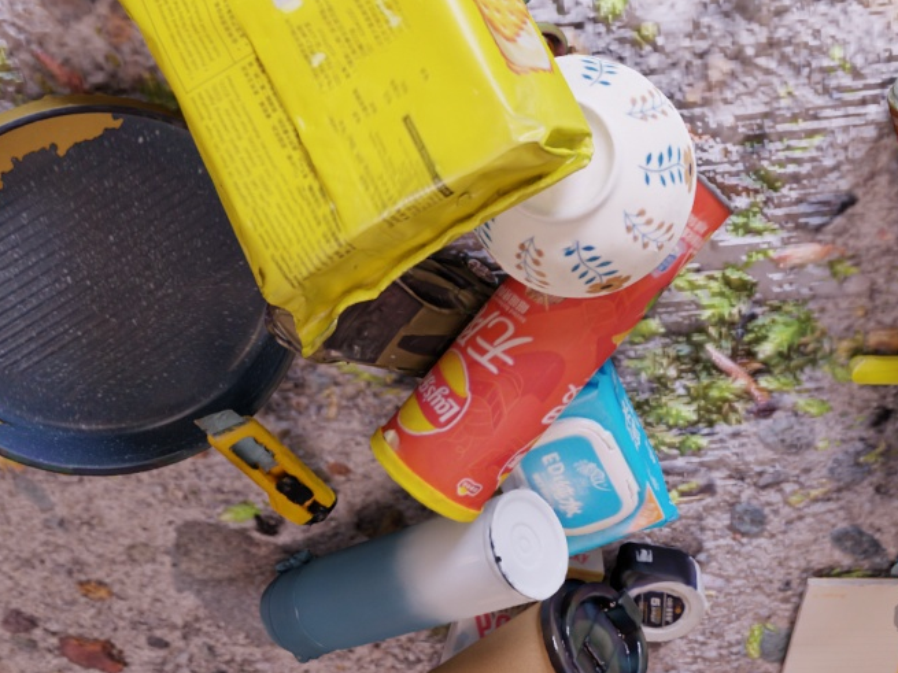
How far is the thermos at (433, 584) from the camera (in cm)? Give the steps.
Opposite edges: (266, 631), (563, 528)
True size across the view ≈ 19.0 cm
Size in the image = √((563 - 266)² + (631 - 528)²) = 314 px
Focal length ≈ 1260 px
Depth = focal length × true size / size in the image = 1260 × 19.0 / 314 = 76.2 cm
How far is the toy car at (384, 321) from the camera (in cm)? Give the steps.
Opposite edges: (279, 342), (494, 274)
True size across the view ≈ 11.8 cm
Size in the image = √((494 - 279)² + (342 - 274)²) = 225 px
Depth = focal length × true size / size in the image = 1260 × 11.8 / 225 = 66.1 cm
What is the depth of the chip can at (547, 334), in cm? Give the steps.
Opposite edges: (699, 179), (424, 506)
True size across the view ≈ 22.2 cm
Size in the image = √((699 - 424)² + (506 - 179)²) = 427 px
Depth = focal length × true size / size in the image = 1260 × 22.2 / 427 = 65.5 cm
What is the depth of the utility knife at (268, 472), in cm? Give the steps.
Opposite edges: (215, 412), (324, 520)
True size across the view ≈ 8.8 cm
Size in the image = √((324 - 215)² + (520 - 412)²) = 153 px
Depth = focal length × true size / size in the image = 1260 × 8.8 / 153 = 72.5 cm
